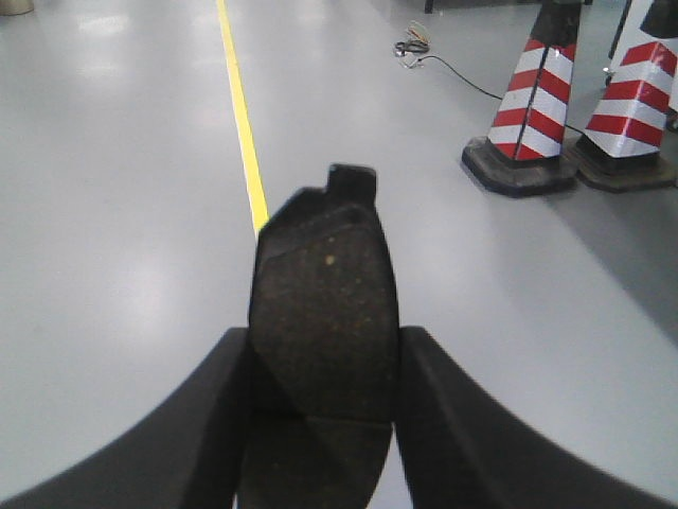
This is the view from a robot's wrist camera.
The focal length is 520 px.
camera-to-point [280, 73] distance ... 2.8 metres.
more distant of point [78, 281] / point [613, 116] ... Point [613, 116].
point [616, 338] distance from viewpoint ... 1.4 metres.
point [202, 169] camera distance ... 2.0 metres.
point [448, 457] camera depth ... 0.1 metres.
